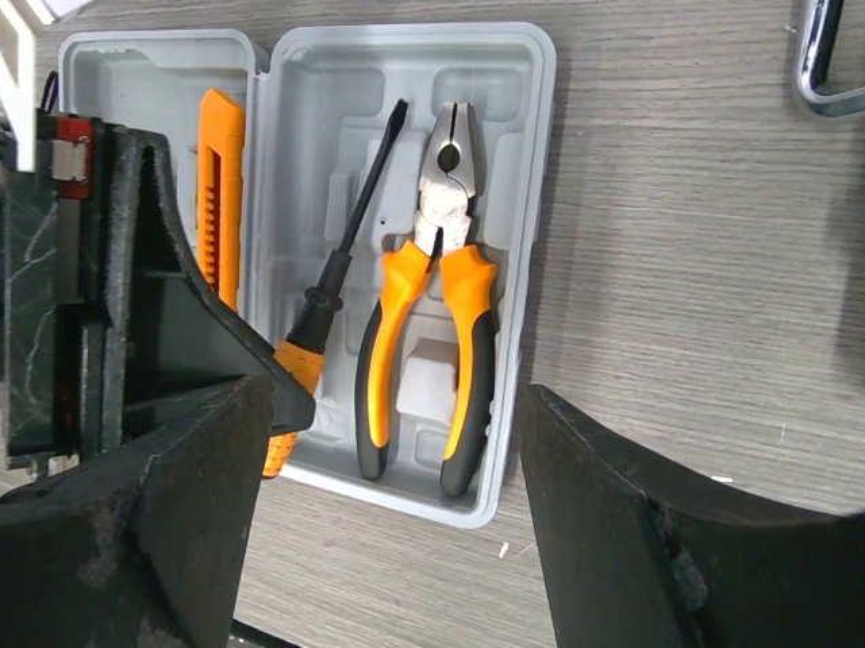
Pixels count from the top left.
> After mirroring the image horizontally, which of the two has the larger x coordinate, the pliers located at (x=446, y=182) or the screwdriver located at (x=299, y=354)?
The screwdriver
> To centre the screwdriver located at (x=299, y=354) by extending the frame, which side should I extend, left or right?
Left
